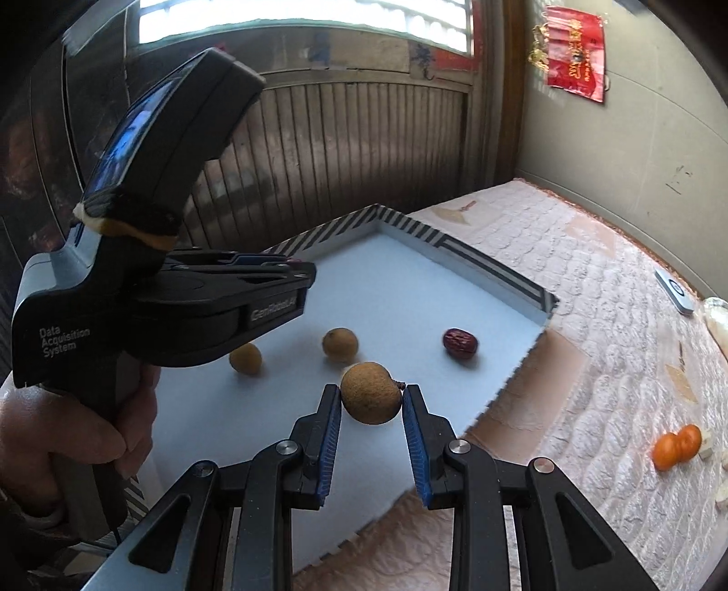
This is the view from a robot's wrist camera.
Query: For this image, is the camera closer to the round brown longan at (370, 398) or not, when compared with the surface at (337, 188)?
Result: Yes.
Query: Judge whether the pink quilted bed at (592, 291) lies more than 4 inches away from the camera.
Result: Yes.
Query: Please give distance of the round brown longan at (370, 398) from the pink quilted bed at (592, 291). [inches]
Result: 12.2 inches.
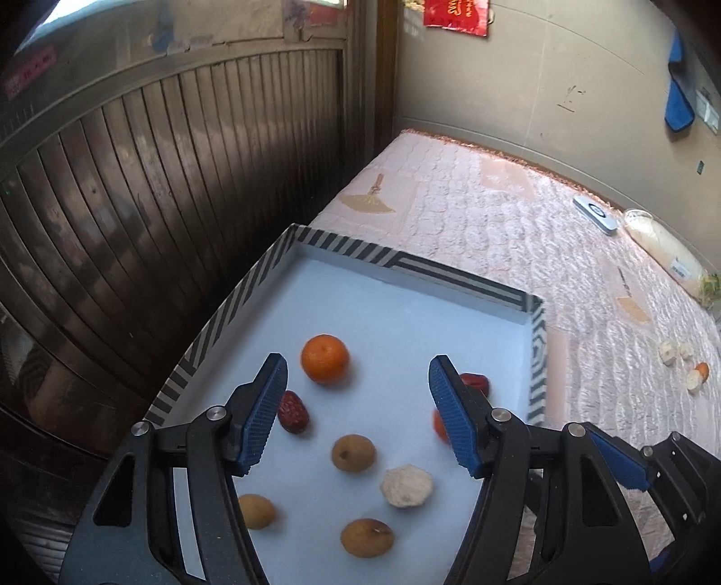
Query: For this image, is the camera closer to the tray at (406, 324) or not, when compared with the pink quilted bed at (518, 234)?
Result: Yes.
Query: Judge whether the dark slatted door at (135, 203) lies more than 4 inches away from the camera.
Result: Yes.
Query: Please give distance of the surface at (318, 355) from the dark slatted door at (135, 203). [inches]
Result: 8.6 inches.
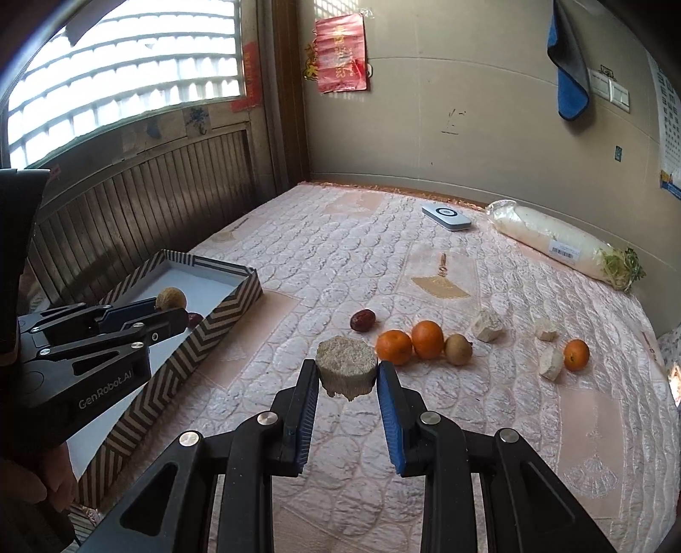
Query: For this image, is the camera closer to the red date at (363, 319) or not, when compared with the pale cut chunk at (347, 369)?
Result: No.
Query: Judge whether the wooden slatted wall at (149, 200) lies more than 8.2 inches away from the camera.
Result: Yes.
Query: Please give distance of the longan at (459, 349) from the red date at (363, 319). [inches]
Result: 3.8 inches.
